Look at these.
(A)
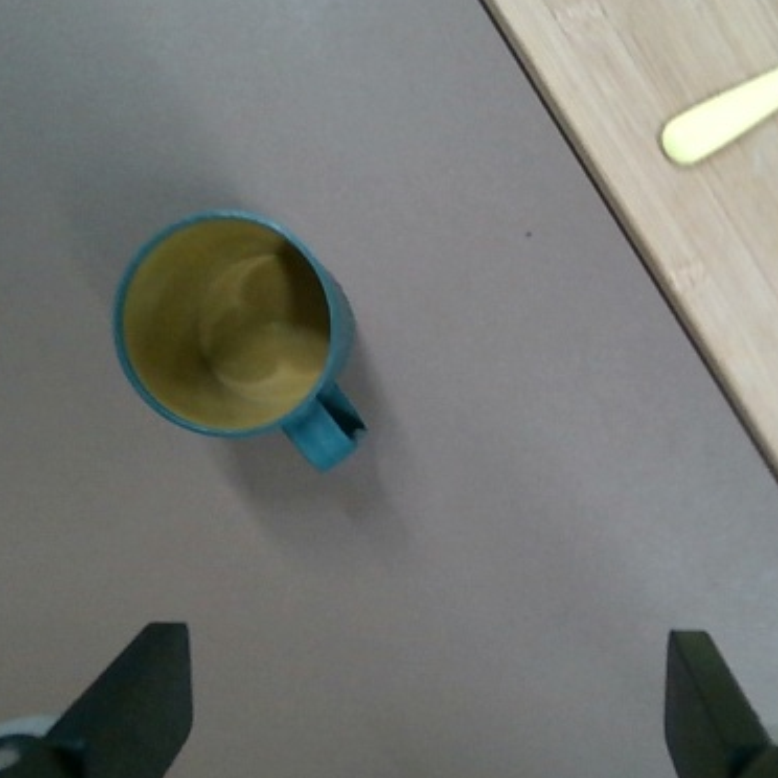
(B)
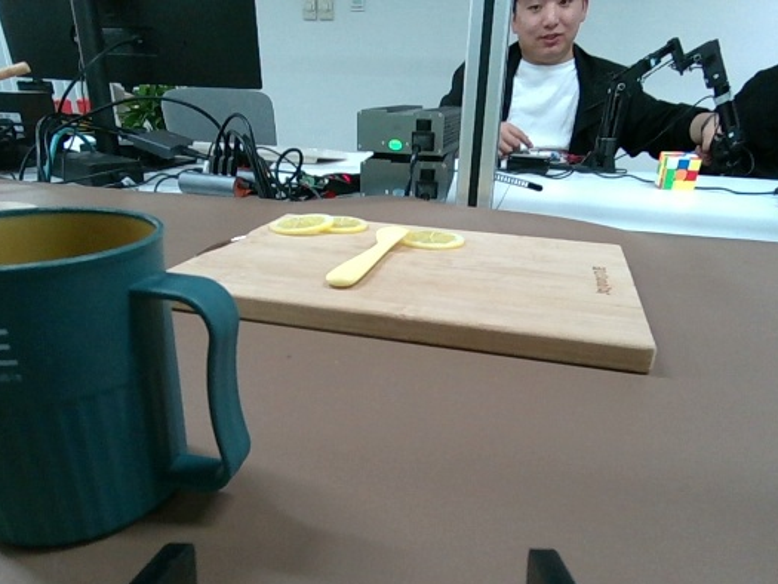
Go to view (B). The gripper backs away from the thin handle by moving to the right.
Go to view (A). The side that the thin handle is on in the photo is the right.
